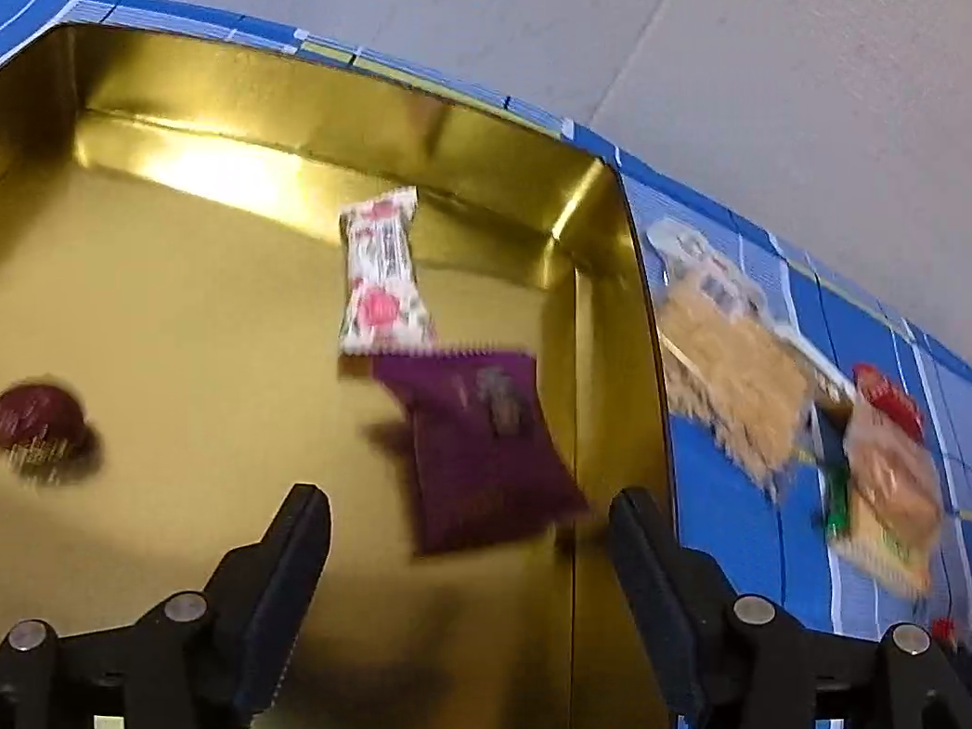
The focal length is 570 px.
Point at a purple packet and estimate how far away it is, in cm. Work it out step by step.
Position in the image: (489, 468)
Edge pixels: (457, 351), (506, 542)
Apparent size = √((506 − 457)² + (542 − 351)²) = 197 px
Physical size ≈ 5.9 cm
Distance from the camera = focal length × physical size ÷ apparent size = 570 × 5.9 ÷ 197 = 17.1 cm
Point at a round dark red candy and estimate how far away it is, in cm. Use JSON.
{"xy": [35, 423], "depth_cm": 12.8}
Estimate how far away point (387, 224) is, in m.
0.22
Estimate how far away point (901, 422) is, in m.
0.29
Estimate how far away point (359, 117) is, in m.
0.23
